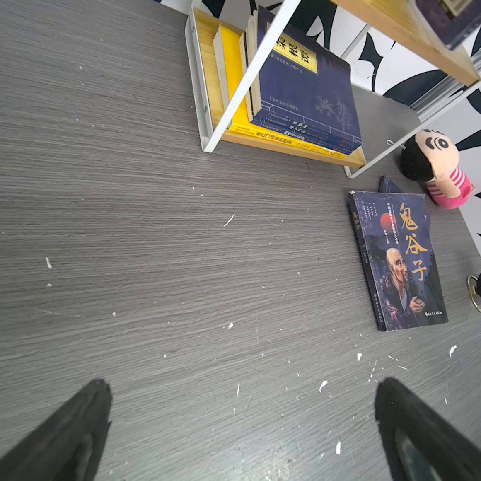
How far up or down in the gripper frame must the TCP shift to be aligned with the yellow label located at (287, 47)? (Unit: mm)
133 up
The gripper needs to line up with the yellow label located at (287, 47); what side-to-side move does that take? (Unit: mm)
66 right
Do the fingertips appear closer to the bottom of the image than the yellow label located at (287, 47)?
yes
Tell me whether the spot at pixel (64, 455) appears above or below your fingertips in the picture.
below
